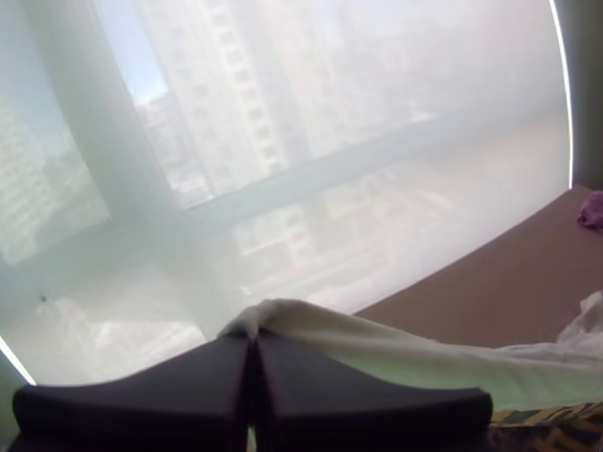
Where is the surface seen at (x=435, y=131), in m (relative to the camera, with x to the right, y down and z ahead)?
(0.329, -0.230, 0.787)

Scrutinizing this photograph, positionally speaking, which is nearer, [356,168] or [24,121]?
[24,121]

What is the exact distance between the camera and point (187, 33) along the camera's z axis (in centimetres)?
56.2

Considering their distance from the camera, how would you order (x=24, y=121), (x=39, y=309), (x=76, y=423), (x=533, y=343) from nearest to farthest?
(x=76, y=423) → (x=533, y=343) → (x=24, y=121) → (x=39, y=309)

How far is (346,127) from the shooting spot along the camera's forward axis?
72.2 centimetres

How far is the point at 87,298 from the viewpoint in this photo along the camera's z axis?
2.233 ft

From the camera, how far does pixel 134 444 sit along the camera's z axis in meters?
0.035

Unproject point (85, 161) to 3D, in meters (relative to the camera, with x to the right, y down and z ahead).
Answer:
(-0.419, -0.134, 0.586)

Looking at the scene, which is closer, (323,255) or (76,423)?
(76,423)

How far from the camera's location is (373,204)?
2.652ft

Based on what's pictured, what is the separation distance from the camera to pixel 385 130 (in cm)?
75.0

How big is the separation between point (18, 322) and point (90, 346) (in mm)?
208

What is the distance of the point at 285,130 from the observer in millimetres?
687

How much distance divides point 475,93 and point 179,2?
721 millimetres

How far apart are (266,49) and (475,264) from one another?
583 millimetres

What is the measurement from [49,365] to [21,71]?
2.460ft

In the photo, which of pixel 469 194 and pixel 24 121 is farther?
pixel 469 194

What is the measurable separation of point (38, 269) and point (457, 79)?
42.96 inches

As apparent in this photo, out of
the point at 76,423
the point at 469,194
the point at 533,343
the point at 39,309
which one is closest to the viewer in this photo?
the point at 76,423

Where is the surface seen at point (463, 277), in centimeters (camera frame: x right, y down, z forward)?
(31.4, 9.2, 61.6)

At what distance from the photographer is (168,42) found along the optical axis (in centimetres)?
55.7

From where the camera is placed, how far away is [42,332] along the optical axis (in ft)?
2.197

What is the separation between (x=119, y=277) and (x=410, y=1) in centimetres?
91.1
